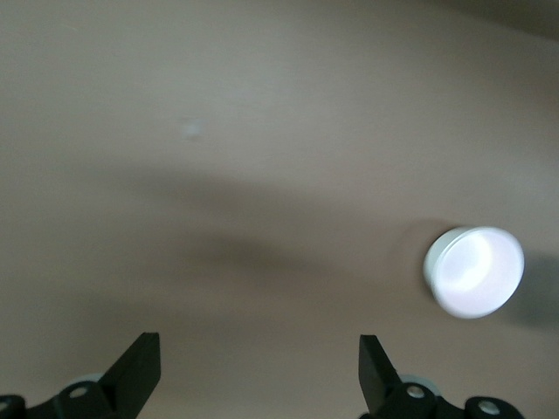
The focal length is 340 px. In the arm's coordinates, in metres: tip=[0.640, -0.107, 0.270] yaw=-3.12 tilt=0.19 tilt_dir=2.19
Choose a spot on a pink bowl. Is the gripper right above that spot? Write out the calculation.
Pink bowl: pixel (472, 272)
Spot straight below the gripper: (249, 209)
Error right in the picture ≈ 0.305 m
Error up in the picture ≈ -0.101 m
Picture right, in the arm's axes = (cos(yaw), sin(yaw)) = (cos(-3.12), sin(-3.12)) = (-1.000, -0.022)
Picture up, in the arm's axes = (-sin(yaw), cos(yaw)) = (0.022, -1.000)
Move = error right × picture right + error up × picture up = 0.305 × (-1.000, -0.022) + (-0.101) × (0.022, -1.000) = (-0.307, 0.094) m
New position = tip + move = (0.640, -0.107) + (-0.307, 0.094) = (0.333, -0.013) m
Length of the move = √((-0.307)² + 0.094²) = 0.321 m
Lined up (within 0.02 m)? 0.321 ≥ 0.02, so no
